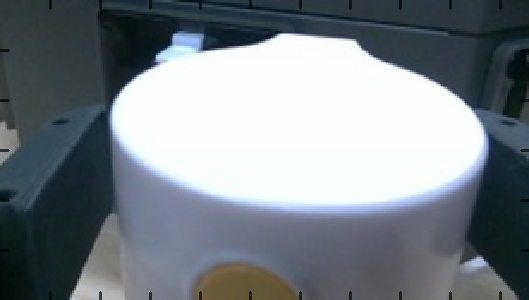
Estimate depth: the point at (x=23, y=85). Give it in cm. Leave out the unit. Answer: 27.0
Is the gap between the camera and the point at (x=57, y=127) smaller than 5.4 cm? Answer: no
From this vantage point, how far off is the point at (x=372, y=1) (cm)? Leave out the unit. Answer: 18.1
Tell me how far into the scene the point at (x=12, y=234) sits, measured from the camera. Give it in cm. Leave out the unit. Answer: 6.6
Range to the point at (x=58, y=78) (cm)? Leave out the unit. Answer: 25.9
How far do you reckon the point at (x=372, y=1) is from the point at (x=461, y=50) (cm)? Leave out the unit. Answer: 3.7
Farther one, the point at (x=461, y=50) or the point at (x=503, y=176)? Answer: point at (x=461, y=50)
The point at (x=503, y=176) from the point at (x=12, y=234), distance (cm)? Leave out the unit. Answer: 7.8
